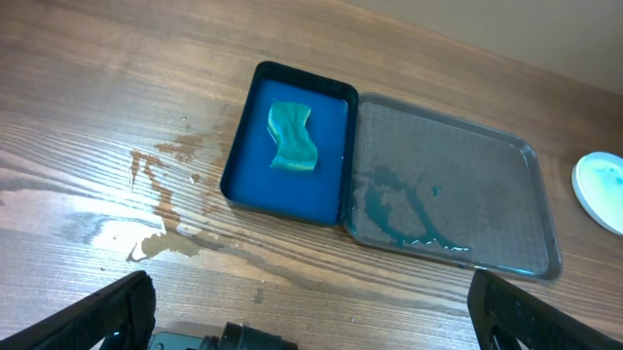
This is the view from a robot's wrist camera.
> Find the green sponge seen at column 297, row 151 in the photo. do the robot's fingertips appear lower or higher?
In the photo, the robot's fingertips appear lower than the green sponge seen at column 297, row 151.
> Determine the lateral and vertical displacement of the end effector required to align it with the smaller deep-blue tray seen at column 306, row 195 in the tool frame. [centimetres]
It's 0.9 centimetres to the left and 17.2 centimetres down.
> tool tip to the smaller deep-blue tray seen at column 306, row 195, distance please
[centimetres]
About 39.5 centimetres.
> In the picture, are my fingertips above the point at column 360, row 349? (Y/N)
Y.
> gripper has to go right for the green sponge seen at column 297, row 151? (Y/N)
N
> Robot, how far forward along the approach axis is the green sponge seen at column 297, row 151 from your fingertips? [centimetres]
38.5 centimetres in the pointing direction.
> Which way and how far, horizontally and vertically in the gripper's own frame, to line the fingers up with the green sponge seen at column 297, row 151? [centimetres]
In the gripper's own frame, pointing the fingers straight at the green sponge seen at column 297, row 151 calls for a shift of 2.3 centimetres to the left and 10.9 centimetres down.
